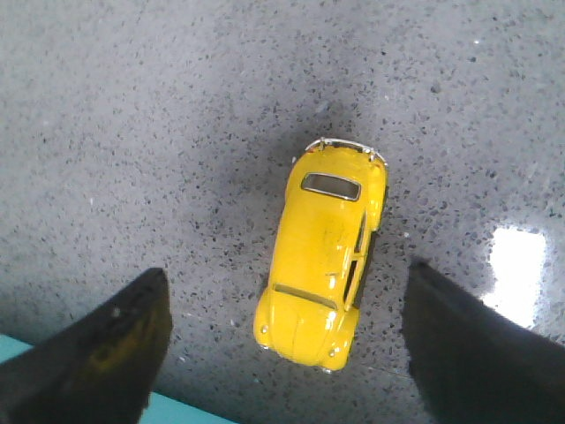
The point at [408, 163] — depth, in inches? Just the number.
8.2

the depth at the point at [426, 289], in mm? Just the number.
100

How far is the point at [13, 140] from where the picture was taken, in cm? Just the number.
26.4

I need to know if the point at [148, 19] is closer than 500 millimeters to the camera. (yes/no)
Yes.

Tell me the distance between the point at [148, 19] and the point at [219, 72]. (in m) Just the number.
0.053

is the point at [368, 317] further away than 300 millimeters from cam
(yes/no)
No.

